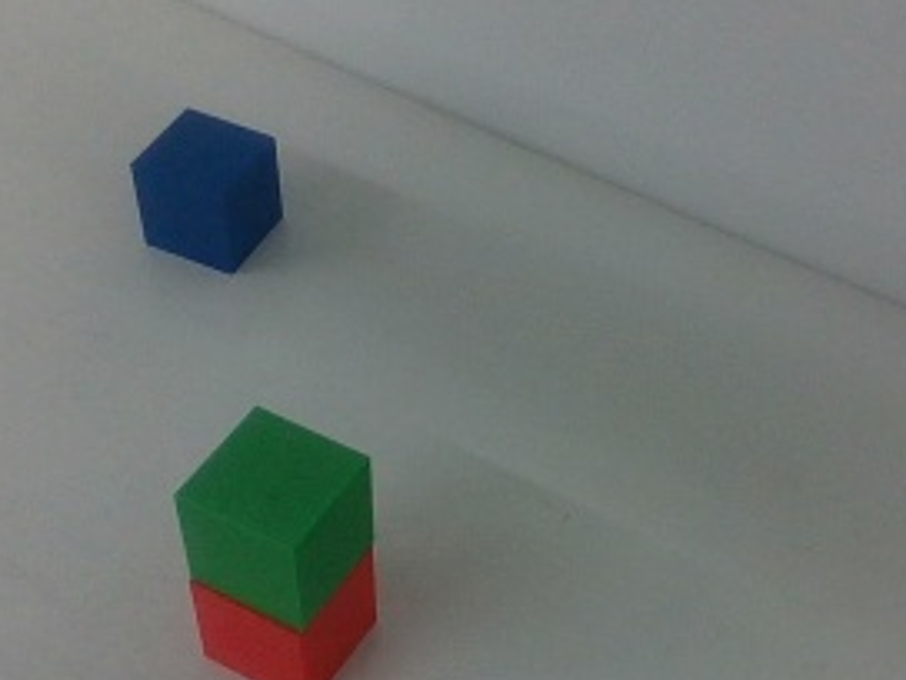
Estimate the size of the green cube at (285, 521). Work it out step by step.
Physical size ≈ 7.0 cm
Endpoints: (193, 475), (360, 558)
Size in pixels = √((360 - 193)² + (558 - 475)²) = 186 px
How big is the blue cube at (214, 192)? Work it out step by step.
Physical size ≈ 7.5 cm
Endpoints: (131, 165), (280, 214)
Size in pixels = √((280 - 131)² + (214 - 165)²) = 157 px
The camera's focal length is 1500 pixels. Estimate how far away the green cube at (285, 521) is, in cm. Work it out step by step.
Depth = focal length × physical size / size in pixels = 1500 × 7.0 / 186 = 56.5 cm
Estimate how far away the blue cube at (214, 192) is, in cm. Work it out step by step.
Depth = focal length × physical size / size in pixels = 1500 × 7.5 / 157 = 71.7 cm
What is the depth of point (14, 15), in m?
0.86
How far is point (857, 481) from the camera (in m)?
0.68
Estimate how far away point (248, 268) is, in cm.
74.2
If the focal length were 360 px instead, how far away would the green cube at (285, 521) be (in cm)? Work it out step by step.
Depth = focal length × physical size / size in pixels = 360 × 7.0 / 186 = 13.5 cm
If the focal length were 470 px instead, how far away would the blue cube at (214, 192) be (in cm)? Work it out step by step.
Depth = focal length × physical size / size in pixels = 470 × 7.5 / 157 = 22.5 cm
